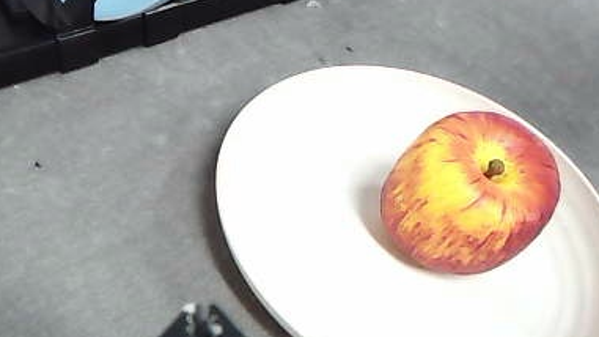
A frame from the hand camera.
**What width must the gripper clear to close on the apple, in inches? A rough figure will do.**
3 inches.

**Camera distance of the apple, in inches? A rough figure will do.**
12 inches.

